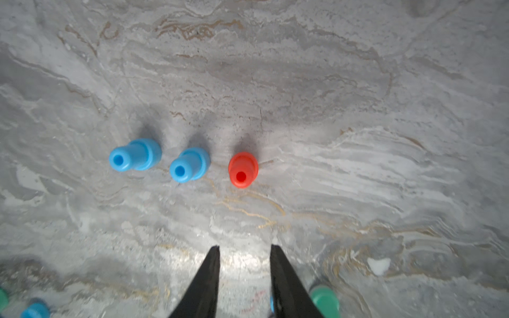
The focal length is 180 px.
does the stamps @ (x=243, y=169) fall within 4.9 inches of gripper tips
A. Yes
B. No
A

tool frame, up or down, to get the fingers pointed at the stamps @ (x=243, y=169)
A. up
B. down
A

